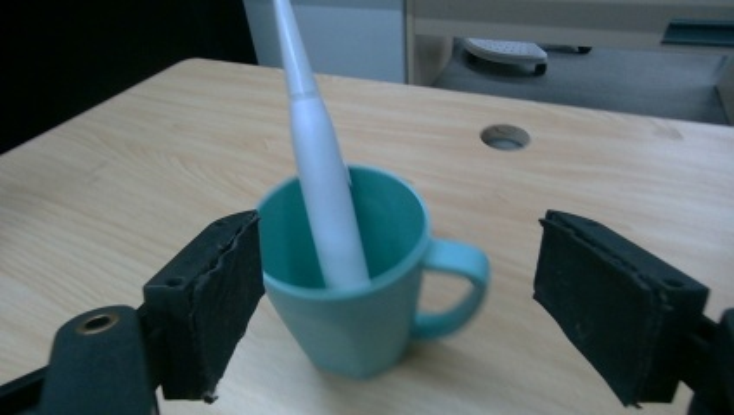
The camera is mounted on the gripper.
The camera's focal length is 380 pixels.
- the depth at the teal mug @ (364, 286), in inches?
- About 5.9 inches.
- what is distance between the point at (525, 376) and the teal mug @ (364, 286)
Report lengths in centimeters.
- About 13.1 centimeters.
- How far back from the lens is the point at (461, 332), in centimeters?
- About 23.8 centimeters.
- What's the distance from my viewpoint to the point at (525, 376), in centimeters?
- About 21.5 centimeters.
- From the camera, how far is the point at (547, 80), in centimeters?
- About 169.2 centimeters.
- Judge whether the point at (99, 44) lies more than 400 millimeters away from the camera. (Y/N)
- Y.
